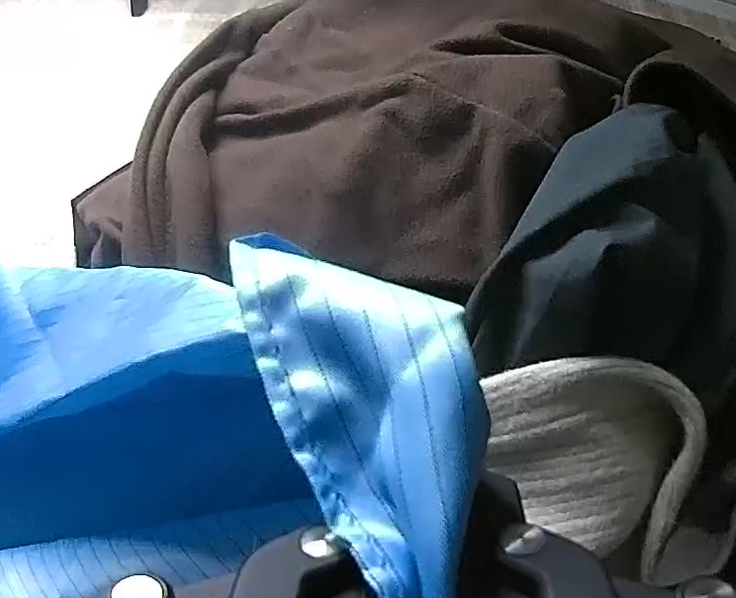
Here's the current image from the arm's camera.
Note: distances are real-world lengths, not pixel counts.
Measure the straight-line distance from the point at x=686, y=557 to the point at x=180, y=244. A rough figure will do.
around 22 centimeters

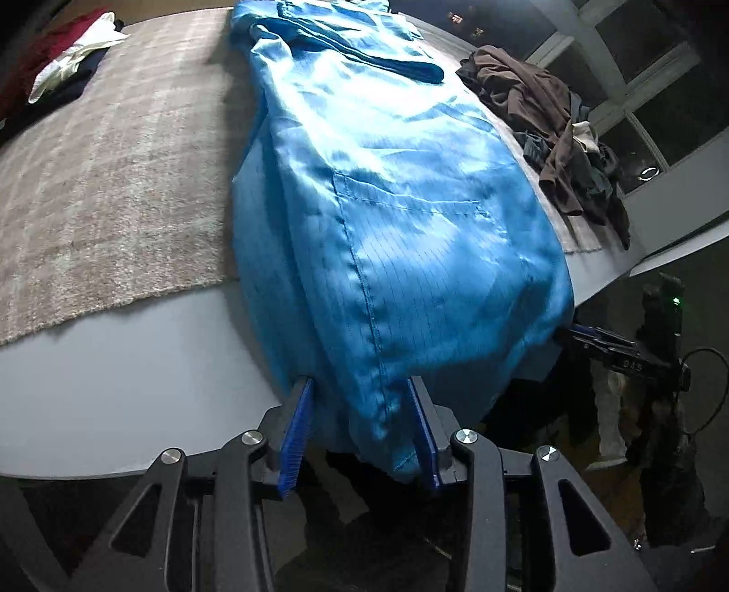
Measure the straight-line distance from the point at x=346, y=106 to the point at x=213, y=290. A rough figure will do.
around 16 centimeters

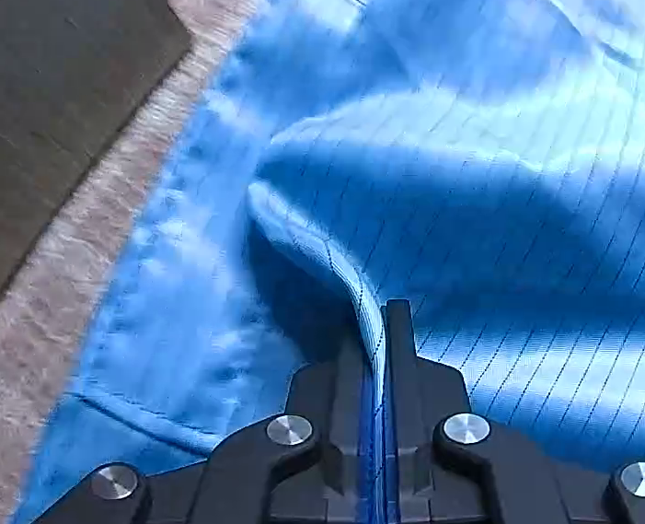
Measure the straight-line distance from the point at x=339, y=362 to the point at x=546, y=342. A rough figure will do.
around 5 centimeters

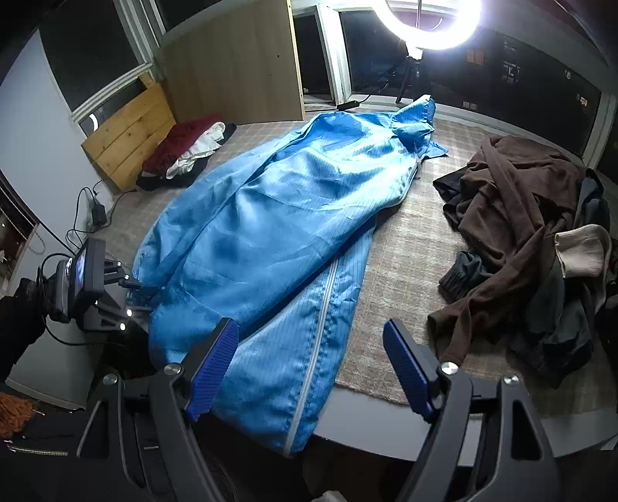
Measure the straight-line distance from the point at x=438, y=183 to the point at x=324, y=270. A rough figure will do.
around 26 centimeters

